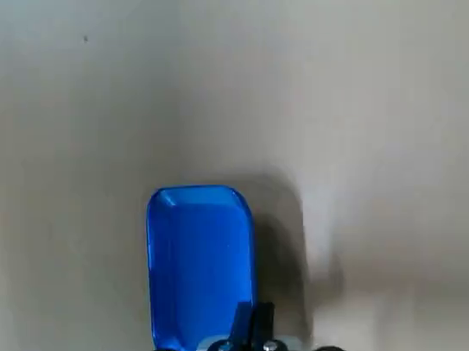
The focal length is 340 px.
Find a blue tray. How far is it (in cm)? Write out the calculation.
Pixel: (199, 226)
Edges: (197, 186), (205, 338)
Size in the image = √((205 - 197)² + (338 - 186)²) = 152 px
Physical size ≈ 8.2 cm
Depth = focal length × physical size / size in the image = 340 × 8.2 / 152 = 18.3 cm
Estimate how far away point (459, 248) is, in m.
0.133
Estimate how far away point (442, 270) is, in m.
0.137
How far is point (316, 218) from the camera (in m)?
0.161
